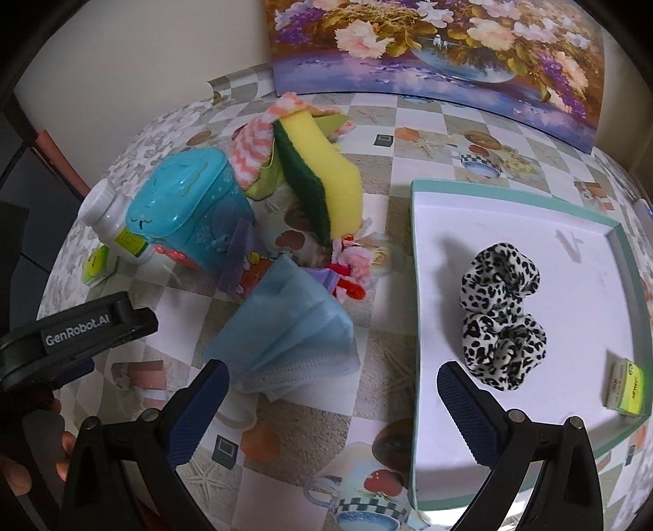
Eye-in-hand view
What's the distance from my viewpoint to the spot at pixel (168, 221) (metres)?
0.130 metres
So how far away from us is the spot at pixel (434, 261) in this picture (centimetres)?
18.0 centimetres
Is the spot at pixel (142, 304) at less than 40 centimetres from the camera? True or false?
true
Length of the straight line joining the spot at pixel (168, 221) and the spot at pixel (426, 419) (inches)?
8.2 inches
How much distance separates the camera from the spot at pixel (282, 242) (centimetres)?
21.1 centimetres
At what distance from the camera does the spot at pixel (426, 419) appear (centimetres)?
13.9 centimetres
